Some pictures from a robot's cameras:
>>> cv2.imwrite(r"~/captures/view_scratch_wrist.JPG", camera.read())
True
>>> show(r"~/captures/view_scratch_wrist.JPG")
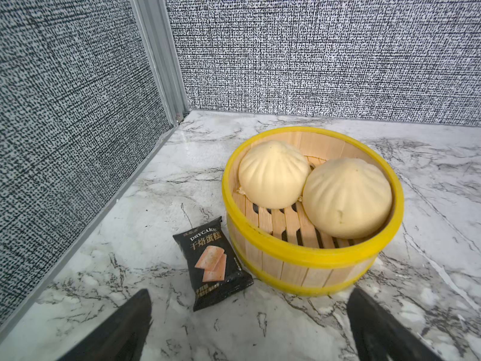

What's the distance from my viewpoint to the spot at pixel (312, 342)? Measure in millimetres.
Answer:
153
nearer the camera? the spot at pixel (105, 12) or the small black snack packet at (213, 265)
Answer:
small black snack packet at (213, 265)
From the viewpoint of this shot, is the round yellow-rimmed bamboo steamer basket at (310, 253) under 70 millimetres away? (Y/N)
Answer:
N.
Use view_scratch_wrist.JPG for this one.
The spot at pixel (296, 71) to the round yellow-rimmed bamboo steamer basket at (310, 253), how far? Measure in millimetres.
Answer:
366
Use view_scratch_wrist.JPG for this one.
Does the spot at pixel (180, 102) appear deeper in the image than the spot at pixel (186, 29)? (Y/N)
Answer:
Y.
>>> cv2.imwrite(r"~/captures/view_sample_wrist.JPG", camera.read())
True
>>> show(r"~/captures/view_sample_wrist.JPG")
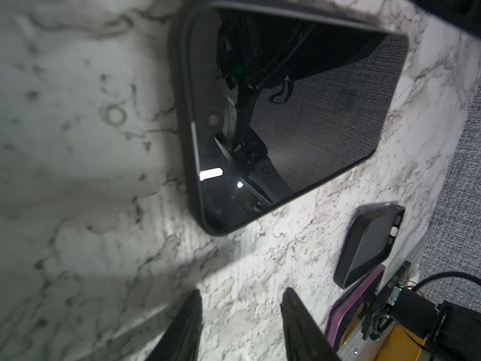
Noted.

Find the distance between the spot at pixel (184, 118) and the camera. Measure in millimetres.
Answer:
68
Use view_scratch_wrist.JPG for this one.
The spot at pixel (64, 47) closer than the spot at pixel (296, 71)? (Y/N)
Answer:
Y.
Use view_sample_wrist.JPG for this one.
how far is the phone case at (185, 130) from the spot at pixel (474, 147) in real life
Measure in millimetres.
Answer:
707
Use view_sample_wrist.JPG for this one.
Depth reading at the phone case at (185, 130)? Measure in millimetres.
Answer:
69
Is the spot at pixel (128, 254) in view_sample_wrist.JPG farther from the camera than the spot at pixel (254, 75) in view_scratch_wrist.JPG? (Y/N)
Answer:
N.
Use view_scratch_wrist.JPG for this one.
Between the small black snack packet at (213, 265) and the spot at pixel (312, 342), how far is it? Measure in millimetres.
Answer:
97
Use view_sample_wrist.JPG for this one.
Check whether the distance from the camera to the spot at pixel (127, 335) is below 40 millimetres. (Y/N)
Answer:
N.
